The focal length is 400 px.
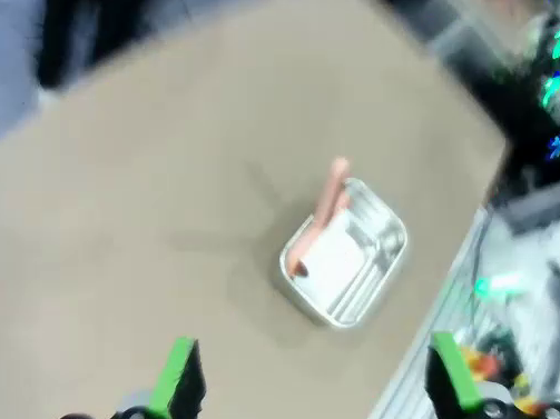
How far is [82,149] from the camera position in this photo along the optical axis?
45.3 cm

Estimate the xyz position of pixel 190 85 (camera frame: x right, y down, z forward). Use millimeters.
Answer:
(-128, -177, 549)

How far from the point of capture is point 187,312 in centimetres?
43.9

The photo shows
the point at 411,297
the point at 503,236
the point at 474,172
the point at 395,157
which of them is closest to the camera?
the point at 411,297

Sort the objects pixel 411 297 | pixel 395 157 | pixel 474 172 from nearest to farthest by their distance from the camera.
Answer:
pixel 411 297 → pixel 395 157 → pixel 474 172

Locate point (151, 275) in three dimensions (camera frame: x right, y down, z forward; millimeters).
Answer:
(-146, 73, 438)

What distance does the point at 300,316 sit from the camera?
19.36 inches

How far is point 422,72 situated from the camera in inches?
31.85

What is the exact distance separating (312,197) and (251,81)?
202 mm

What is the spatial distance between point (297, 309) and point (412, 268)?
0.690ft

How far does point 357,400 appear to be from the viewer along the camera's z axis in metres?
0.479

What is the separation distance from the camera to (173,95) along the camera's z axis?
0.532m

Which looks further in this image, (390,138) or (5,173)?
(390,138)

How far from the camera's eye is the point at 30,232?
1.297 feet

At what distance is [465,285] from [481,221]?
0.195 meters

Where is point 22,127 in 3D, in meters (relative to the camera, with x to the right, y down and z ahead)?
(-0.321, -0.106, 0.427)

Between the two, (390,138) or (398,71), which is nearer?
(390,138)

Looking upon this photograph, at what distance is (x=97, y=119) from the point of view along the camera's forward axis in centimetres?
47.4

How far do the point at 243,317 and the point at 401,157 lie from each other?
15.58 inches

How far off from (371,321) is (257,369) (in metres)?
0.177

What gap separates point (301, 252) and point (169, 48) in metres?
0.360

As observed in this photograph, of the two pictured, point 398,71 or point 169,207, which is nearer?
point 169,207

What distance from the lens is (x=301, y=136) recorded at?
0.598 meters
